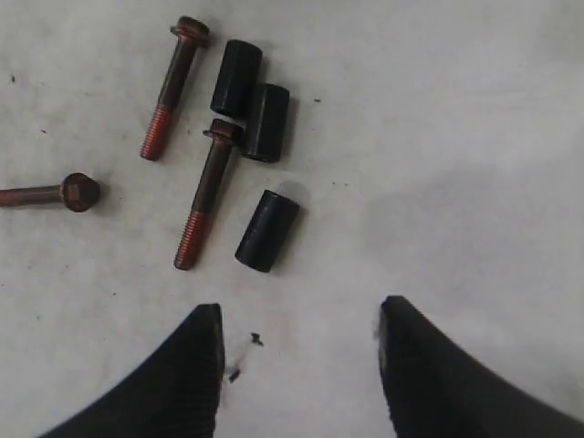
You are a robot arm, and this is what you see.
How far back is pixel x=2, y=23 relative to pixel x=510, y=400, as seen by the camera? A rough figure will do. 0.24 meters
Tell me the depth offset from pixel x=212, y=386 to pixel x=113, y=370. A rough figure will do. 0.13 meters
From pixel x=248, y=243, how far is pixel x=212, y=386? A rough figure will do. 0.10 meters
